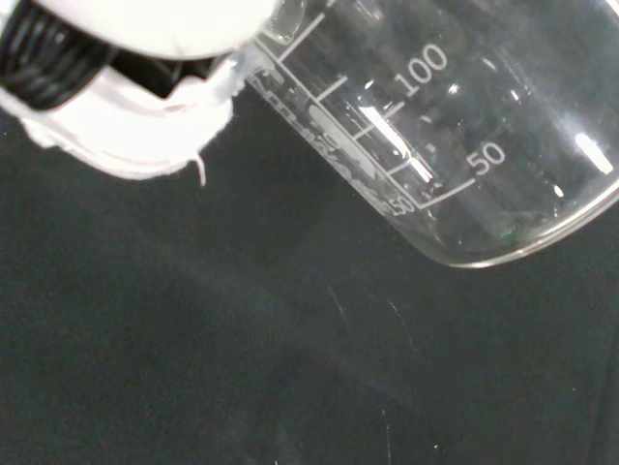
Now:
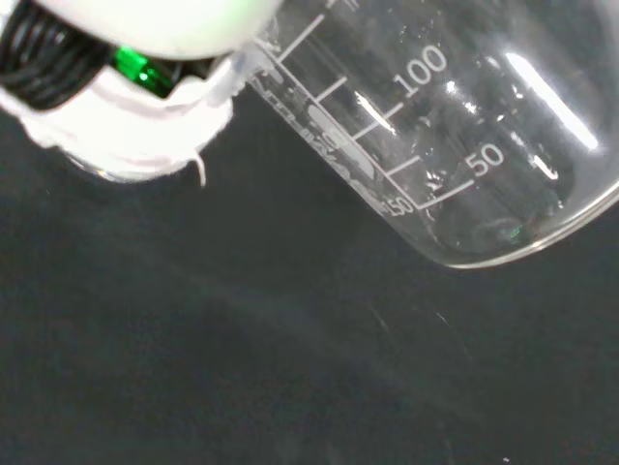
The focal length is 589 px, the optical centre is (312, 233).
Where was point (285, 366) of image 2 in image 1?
[245, 345]
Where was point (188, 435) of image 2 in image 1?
[141, 411]
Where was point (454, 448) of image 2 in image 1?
[391, 433]
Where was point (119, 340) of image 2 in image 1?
[76, 306]
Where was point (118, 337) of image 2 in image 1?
[75, 302]
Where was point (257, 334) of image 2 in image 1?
[220, 311]
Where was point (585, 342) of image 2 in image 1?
[511, 340]
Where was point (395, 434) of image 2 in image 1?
[340, 418]
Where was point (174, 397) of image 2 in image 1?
[130, 371]
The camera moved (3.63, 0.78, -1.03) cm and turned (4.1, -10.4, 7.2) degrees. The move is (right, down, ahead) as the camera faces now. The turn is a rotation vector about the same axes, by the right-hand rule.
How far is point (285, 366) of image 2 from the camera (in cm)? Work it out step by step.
Same point in image 1: (245, 345)
Lens distortion: small
With the camera's turn undone = (245, 345) rotated by (-4.1, 10.4, -7.2) degrees = (369, 390)
Shift in x = 369 - 285 = 84 px
Pixels from centre = 369 - 312 = 57 px
Depth = (focal length * move right - pixels from centre * move ahead) / shift = (589 * 3.63 - 57 * (-1.03)) / 84 = (2138.07 - (-58.71)) / 84 = 2196.78 / 84 = 26.2 cm
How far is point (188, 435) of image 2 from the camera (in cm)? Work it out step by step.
Same point in image 1: (141, 411)
Lens distortion: small
With the camera's turn undone = (141, 411) rotated by (-4.1, 10.4, -7.2) degrees = (275, 465)
Shift in x = 275 - 188 = 87 px
Pixels from centre = 275 - 312 = -37 px
Depth = (focal length * move right - pixels from centre * move ahead) / shift = (589 * 3.63 - (-37) * (-1.03)) / 87 = (2138.07 - 38.11) / 87 = 2099.96 / 87 = 24.1 cm
